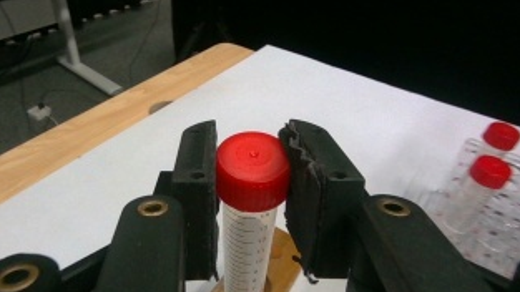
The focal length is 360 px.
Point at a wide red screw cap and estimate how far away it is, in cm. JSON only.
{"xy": [502, 135], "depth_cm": 25.2}
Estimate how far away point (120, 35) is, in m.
2.176
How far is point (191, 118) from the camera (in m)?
0.473
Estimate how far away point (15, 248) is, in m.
0.313
